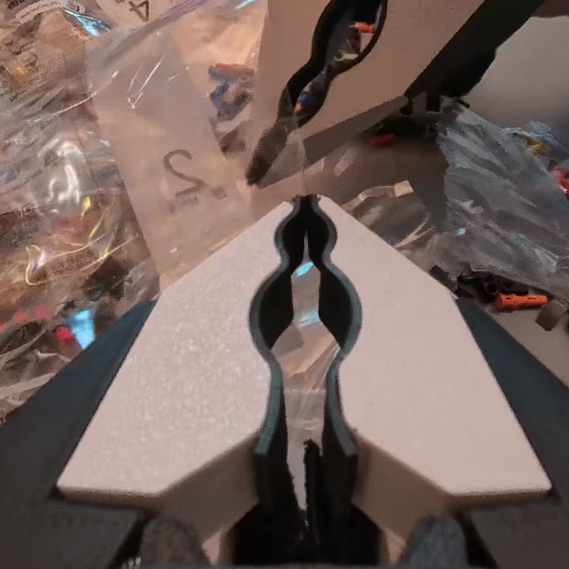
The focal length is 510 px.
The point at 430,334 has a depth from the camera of 0.09 m.
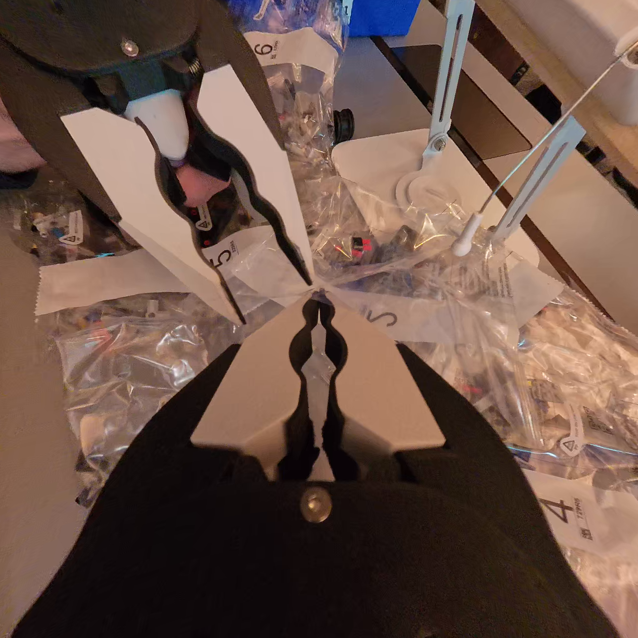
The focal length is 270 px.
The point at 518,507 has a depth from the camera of 0.05 m.
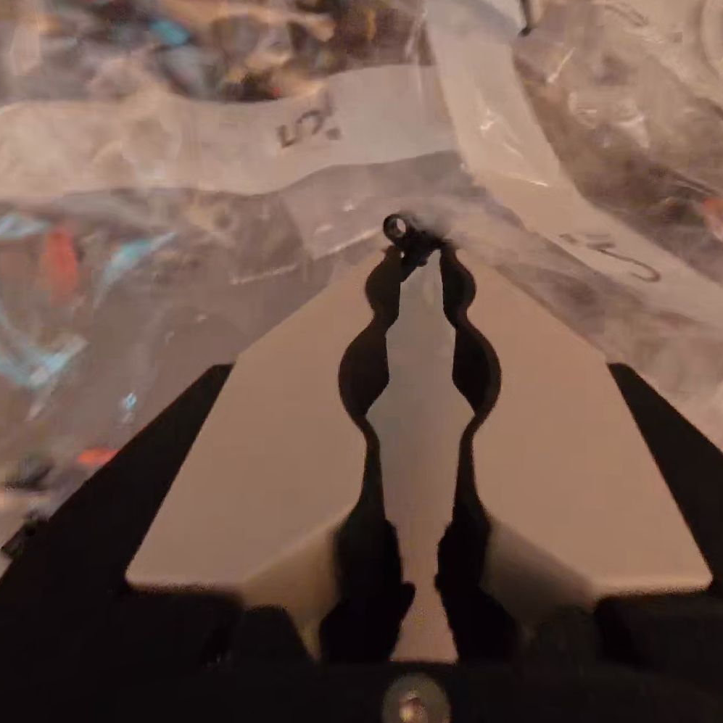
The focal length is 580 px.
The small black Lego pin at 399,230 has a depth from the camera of 0.15 m.
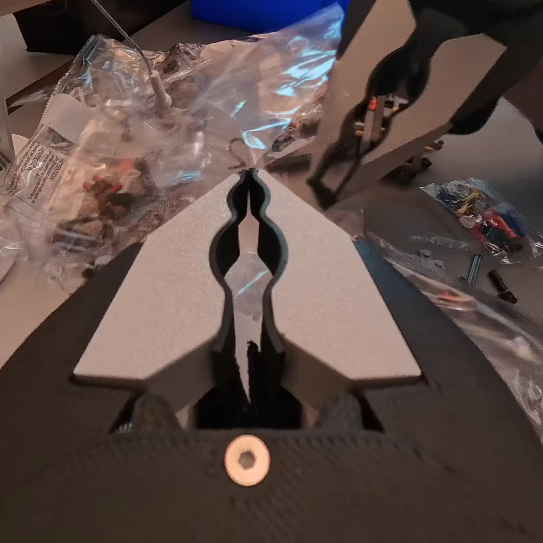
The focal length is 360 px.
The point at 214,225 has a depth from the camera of 0.10 m.
